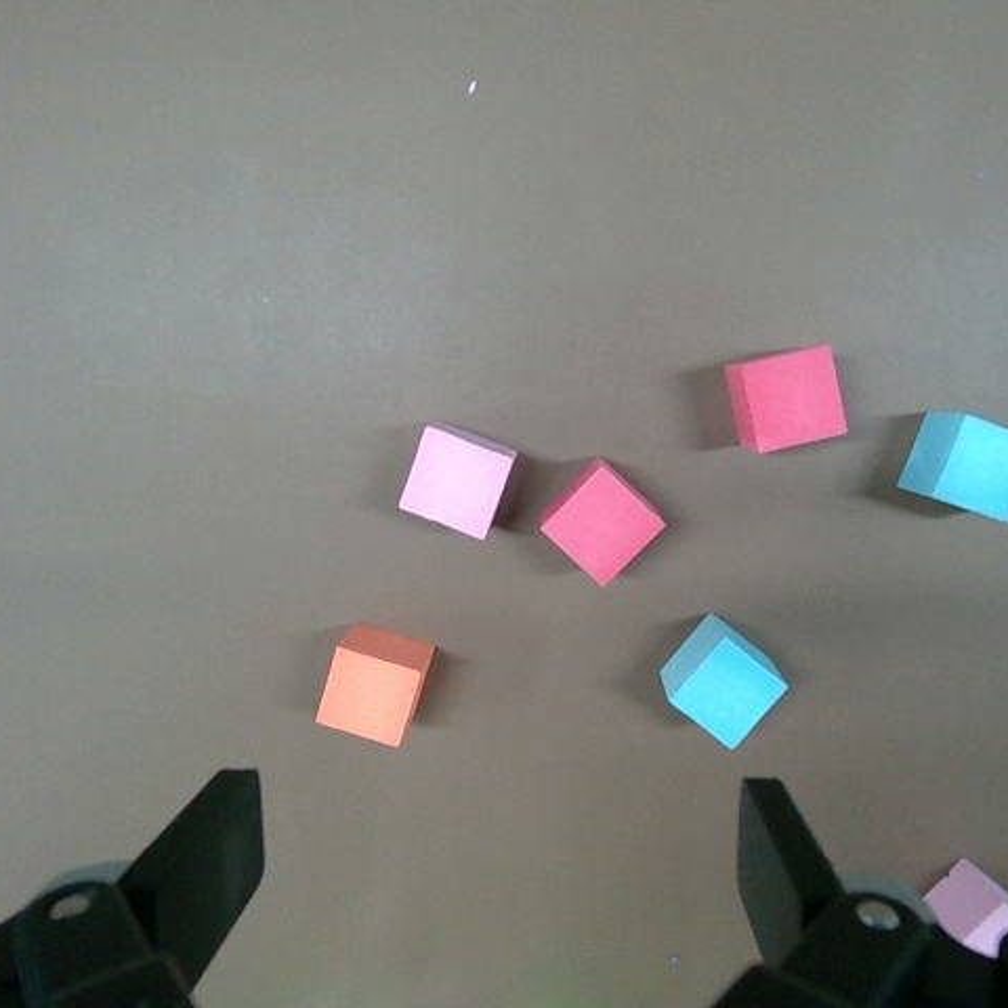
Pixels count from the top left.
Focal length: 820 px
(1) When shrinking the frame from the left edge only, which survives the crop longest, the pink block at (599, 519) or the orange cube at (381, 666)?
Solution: the pink block
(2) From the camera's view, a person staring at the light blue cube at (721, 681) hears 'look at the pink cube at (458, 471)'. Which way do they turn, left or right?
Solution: left
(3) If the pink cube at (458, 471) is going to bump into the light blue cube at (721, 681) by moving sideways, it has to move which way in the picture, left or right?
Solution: right
